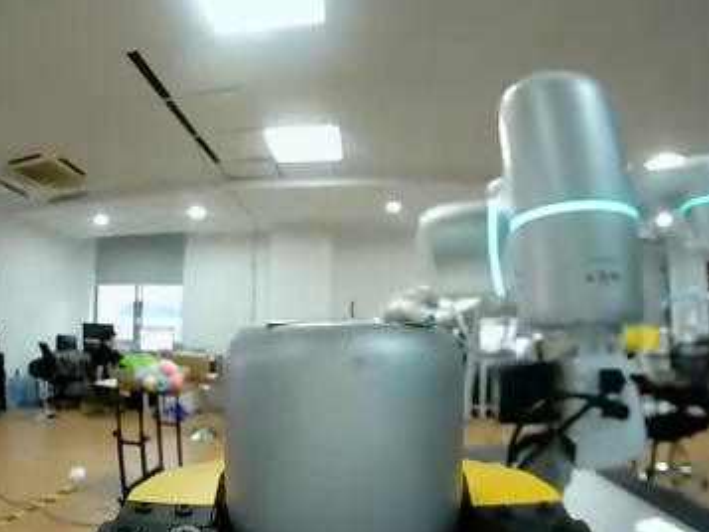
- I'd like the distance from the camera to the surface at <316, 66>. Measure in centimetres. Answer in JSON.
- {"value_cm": 243.4}
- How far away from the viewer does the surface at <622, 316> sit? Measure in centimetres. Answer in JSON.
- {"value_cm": 22.6}
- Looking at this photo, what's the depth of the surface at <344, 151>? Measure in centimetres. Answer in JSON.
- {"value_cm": 366.8}
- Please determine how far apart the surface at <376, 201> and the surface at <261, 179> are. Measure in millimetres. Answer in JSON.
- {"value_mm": 1336}
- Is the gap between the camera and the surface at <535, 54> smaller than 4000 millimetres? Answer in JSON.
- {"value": true}
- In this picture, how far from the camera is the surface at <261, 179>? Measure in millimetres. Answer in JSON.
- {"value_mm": 4137}
